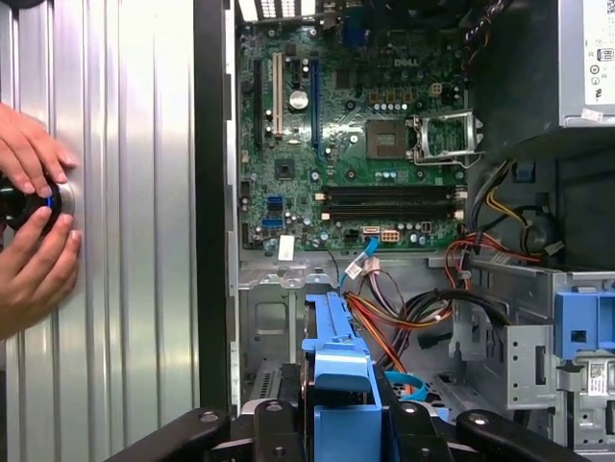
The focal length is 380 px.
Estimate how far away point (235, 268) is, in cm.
26.1
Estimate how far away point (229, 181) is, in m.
0.259
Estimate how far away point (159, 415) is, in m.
0.432
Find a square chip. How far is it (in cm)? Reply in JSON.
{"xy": [385, 135], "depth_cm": 40.9}
